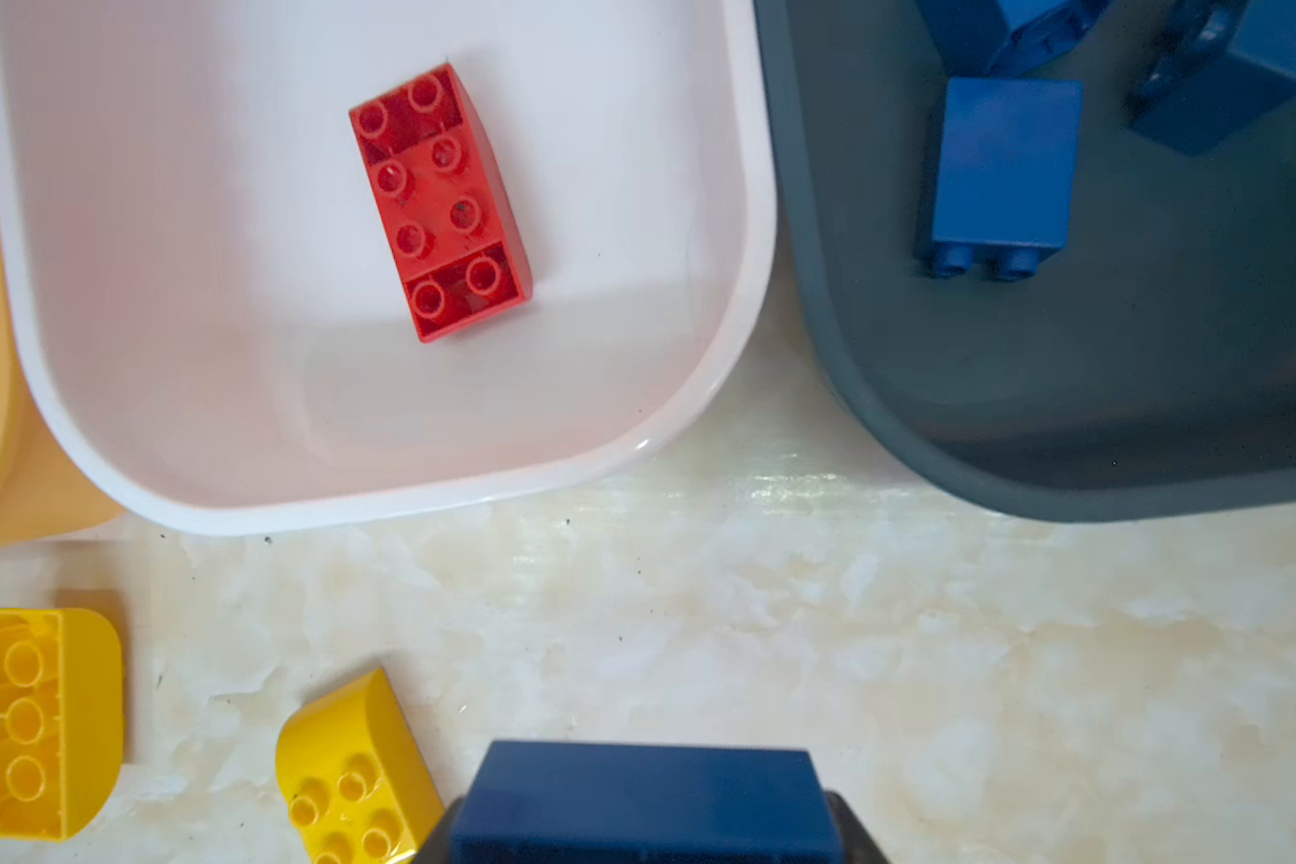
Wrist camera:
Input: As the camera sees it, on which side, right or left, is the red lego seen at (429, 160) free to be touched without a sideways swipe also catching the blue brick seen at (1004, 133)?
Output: left
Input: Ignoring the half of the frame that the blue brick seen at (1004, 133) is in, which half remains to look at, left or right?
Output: left
